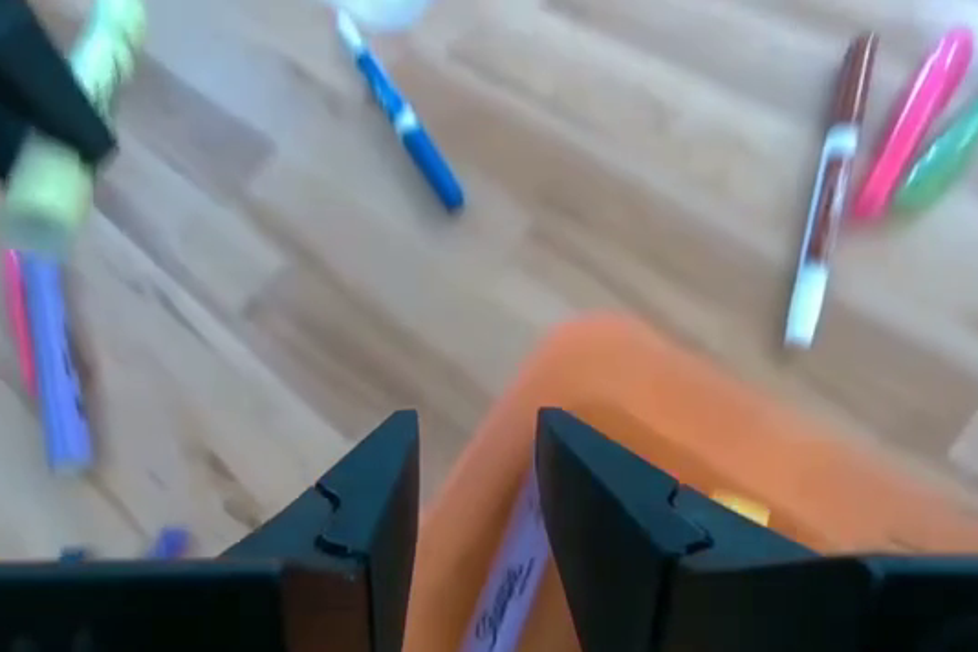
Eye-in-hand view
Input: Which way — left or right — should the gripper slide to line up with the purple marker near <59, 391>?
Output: left
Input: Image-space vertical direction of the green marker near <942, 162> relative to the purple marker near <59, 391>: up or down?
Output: up
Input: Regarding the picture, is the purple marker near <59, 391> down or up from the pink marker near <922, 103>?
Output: down
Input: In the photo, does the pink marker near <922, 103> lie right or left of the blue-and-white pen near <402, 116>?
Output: right
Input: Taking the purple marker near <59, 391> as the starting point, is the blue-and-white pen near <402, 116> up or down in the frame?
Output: up
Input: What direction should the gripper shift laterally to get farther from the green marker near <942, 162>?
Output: left
